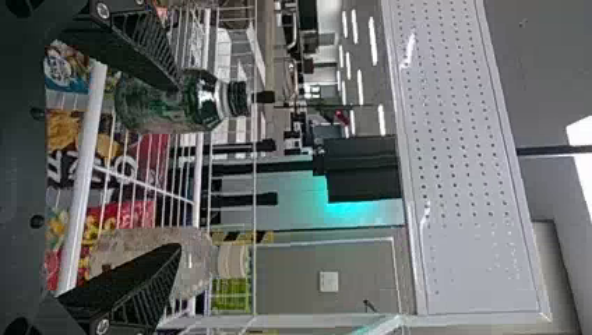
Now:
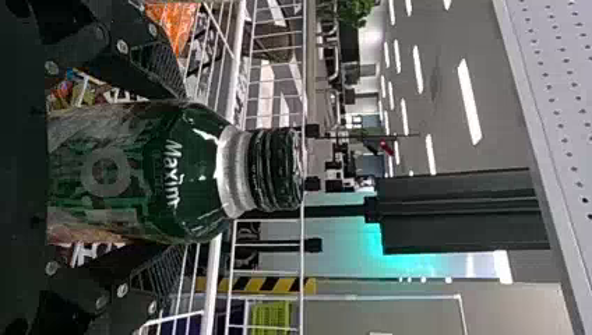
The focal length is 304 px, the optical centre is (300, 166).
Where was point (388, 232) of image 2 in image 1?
[333, 183]
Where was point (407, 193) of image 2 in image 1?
[349, 150]
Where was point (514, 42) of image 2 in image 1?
[393, 34]
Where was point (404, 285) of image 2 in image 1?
[347, 232]
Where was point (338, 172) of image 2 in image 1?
[296, 141]
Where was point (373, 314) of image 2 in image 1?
[322, 257]
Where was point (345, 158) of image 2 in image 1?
[303, 127]
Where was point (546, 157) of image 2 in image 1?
[401, 106]
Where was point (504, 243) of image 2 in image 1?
hidden
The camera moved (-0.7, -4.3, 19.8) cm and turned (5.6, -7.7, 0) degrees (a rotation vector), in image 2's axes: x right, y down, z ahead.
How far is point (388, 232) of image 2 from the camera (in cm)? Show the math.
Same point in image 1: (333, 183)
Lens distortion: small
With the camera's turn undone = (333, 183) rotated by (-5.6, 7.7, 0) degrees = (376, 214)
Disparity in y = 214 - 232 = -18 px
Pixels from centre = 214 - 166 = 48 px
Depth = (focal length * move down - pixels from centre * move ahead) / disparity = (304 * (-4.3) - 48 * 19.8) / (-18) = (-1307.2 - 950.4) / (-18) = -2257.6 / (-18) = 125.4 cm
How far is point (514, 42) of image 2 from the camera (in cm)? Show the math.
Same point in image 1: (393, 34)
Lens distortion: small
With the camera's turn undone = (393, 34) rotated by (-5.6, 7.7, 0) degrees = (435, 62)
Disparity in x = 435 - 514 = -79 px
Pixels from centre = 435 - 300 = 135 px
Depth = (focal length * move right - pixels from centre * move ahead) / disparity = (304 * (-0.7) - 135 * 19.8) / (-79) = (-212.8 - 2673) / (-79) = -2885.8 / (-79) = 36.5 cm
